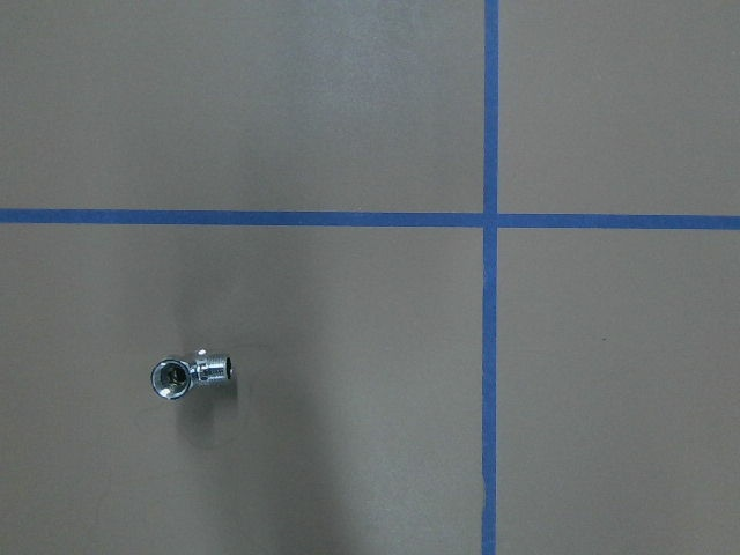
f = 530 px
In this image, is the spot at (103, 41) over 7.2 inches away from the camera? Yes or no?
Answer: yes
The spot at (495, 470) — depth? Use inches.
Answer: The camera is 14.9 inches from the spot at (495, 470).
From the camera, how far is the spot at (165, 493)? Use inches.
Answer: Close to 14.8 inches.
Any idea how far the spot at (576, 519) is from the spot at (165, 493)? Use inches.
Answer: It's about 11.5 inches.
